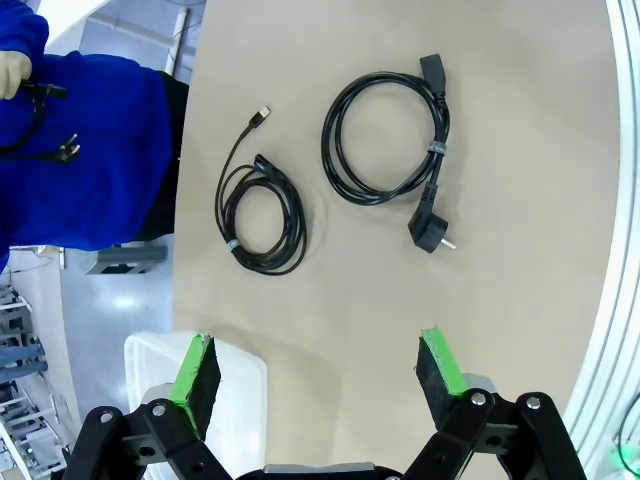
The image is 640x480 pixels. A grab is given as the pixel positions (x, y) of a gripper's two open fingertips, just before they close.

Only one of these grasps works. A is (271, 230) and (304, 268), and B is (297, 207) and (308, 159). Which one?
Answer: A

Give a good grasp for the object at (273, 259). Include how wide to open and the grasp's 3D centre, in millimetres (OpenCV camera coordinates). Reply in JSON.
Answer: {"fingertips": [[273, 213], [305, 168]], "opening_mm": 73, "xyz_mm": [-37, -70, 450]}

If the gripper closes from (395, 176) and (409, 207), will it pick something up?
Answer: Yes

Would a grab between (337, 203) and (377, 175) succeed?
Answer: Yes

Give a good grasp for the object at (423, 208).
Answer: [[419, 151], [457, 150]]

